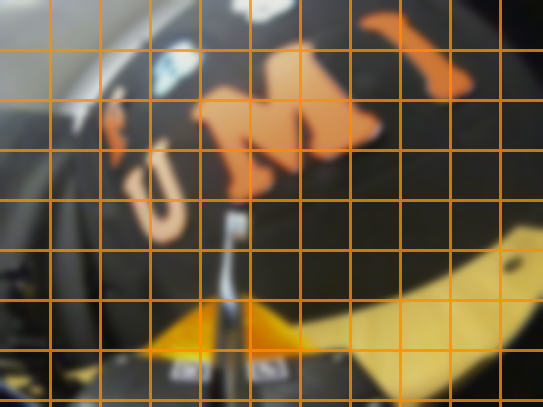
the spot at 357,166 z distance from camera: 0.419 metres
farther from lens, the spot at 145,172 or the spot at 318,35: the spot at 145,172
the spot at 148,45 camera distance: 0.621 metres
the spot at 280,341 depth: 0.092 metres
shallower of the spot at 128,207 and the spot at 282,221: the spot at 282,221
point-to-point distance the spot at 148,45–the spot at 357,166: 0.944 metres
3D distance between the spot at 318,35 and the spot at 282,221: 0.508 metres
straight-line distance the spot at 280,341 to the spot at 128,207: 0.799 metres
